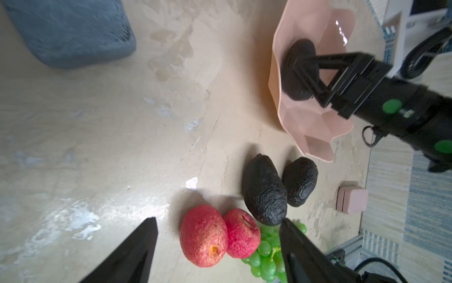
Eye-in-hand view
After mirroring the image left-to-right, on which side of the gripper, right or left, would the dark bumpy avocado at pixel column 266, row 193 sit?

Left.

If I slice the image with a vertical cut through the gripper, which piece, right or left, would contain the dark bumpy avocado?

Right.

